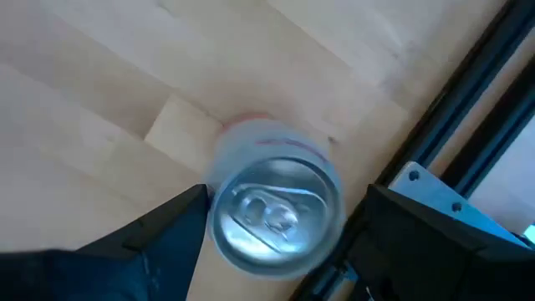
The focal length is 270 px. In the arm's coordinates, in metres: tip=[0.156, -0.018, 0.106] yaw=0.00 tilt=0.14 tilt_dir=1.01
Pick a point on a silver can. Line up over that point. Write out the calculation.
Silver can: pixel (276, 221)
Going straight down, the gripper lands at: (291, 193)
Error right in the image: about -0.007 m
Error up in the image: about -0.012 m
Image right, in the arm's axes = (cos(yaw), sin(yaw)) = (cos(0.00), sin(0.00)) = (1.000, 0.000)
Image up, in the arm's axes = (-sin(yaw), cos(yaw)) = (0.000, 1.000)
Move = error right * image right + error up * image up = -0.007 * (1.000, 0.000) + (-0.012) * (0.000, 1.000) = (-0.007, -0.012) m
Target = tip + move = (0.156, -0.018) + (-0.007, -0.012) = (0.149, -0.030) m
Distance to move = sqrt((-0.007)^2 + (-0.012)^2) = 0.014 m
Lined up already (within 0.02 m)? 0.014 < 0.02, so yes
